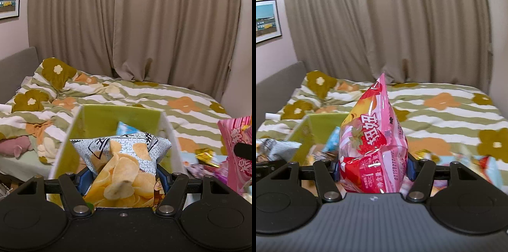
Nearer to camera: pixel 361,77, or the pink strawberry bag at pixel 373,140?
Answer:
pink strawberry bag at pixel 373,140
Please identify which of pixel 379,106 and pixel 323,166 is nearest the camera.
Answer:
pixel 323,166
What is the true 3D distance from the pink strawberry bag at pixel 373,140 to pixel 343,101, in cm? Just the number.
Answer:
106.5
